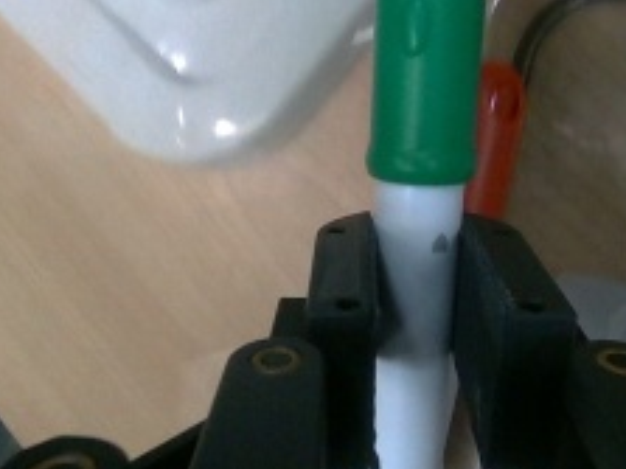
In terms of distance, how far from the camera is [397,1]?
0.089 meters

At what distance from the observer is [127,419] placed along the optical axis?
0.191 metres

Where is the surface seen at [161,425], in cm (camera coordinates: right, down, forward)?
(-4.5, 5.8, 18.6)

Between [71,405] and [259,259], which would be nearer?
[259,259]

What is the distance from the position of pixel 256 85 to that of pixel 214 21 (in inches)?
0.85

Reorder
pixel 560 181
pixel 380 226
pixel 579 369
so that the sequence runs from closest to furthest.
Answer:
pixel 579 369, pixel 380 226, pixel 560 181

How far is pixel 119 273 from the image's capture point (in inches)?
7.43

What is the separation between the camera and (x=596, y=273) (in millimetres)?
133

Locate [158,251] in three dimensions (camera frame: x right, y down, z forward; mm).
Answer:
(-45, 5, 182)

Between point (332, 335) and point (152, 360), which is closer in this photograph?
point (332, 335)

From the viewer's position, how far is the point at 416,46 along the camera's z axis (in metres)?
0.088

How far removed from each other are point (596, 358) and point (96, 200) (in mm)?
157

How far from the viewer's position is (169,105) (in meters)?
0.168

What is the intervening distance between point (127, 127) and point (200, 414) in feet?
0.278

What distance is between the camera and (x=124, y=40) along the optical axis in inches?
6.84

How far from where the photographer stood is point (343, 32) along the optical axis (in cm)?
14.9

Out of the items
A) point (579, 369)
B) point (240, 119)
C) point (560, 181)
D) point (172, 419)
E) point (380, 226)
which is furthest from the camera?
point (172, 419)

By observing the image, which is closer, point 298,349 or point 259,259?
point 298,349

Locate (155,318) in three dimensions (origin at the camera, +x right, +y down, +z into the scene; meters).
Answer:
(-0.046, 0.025, 0.184)

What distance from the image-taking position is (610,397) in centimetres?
6.4

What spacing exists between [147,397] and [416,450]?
0.370 feet

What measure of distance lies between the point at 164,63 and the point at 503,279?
0.402ft
